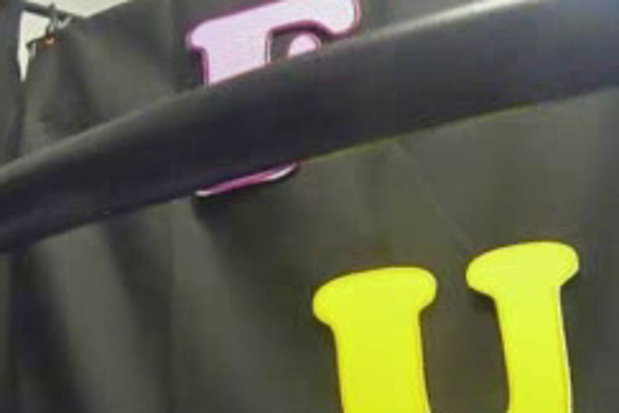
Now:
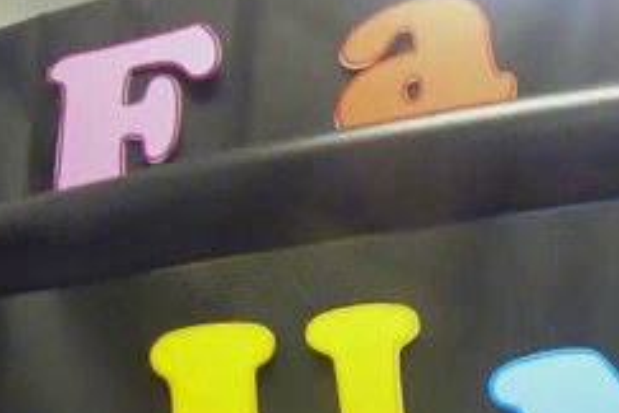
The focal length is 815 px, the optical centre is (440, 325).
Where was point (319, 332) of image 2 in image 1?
[480, 273]
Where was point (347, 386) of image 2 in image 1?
[509, 325]
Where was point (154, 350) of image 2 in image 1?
[316, 298]
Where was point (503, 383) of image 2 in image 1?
out of view
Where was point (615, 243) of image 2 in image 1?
out of view
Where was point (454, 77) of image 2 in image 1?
hidden
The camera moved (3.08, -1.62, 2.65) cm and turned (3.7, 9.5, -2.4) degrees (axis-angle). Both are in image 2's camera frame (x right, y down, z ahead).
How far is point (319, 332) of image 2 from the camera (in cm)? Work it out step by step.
Same point in image 1: (480, 273)
Lens distortion: too large to triangulate
Depth by eye ~ 94.0 cm
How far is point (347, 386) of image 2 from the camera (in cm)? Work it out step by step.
Same point in image 1: (509, 325)
Lens distortion: too large to triangulate
Depth by eye ~ 91.4 cm
